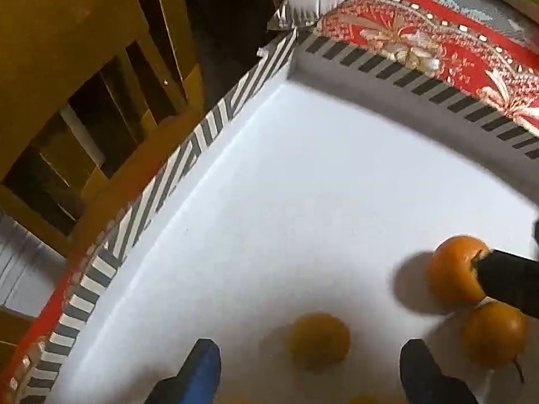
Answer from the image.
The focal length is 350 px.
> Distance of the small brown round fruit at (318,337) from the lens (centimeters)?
14.2 centimeters
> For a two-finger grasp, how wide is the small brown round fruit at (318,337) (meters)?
0.026 meters
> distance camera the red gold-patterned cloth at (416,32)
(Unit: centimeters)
26.0 centimeters
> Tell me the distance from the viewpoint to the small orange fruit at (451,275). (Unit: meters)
0.152 meters
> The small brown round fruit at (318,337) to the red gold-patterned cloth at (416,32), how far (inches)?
10.9 inches
